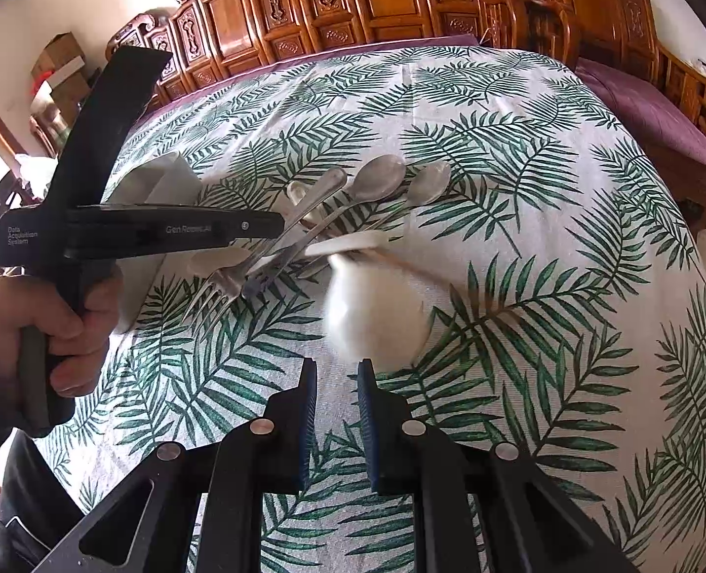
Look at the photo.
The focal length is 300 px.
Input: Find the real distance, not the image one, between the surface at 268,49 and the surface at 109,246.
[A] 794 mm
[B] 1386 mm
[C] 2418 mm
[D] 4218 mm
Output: B
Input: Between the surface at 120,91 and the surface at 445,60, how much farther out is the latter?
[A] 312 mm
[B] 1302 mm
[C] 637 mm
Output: A
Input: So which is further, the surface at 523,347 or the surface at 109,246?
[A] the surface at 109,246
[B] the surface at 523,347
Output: B
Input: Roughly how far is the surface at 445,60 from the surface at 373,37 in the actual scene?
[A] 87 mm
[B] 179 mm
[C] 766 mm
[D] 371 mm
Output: C
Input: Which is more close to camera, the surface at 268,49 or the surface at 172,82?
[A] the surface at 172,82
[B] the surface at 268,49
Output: B
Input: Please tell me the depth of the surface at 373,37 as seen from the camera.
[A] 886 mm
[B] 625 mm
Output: A
